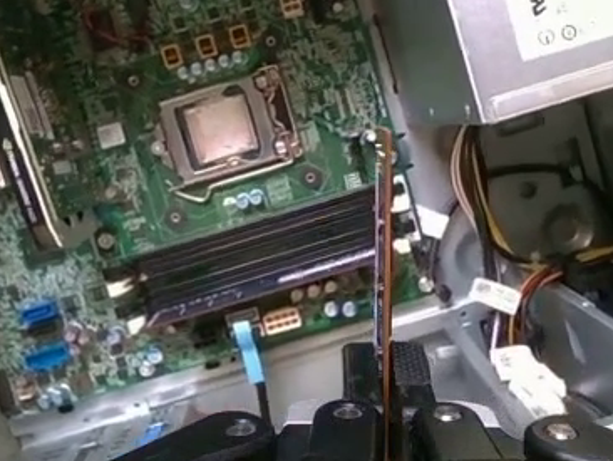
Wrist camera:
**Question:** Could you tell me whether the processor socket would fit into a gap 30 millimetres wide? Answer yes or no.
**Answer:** no

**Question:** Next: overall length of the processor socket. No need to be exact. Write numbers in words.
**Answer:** seventy millimetres

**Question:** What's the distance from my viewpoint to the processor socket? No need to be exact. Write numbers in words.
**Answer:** three hundred forty-seven millimetres

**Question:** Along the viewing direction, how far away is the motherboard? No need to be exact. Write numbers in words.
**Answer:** three hundred fifty millimetres

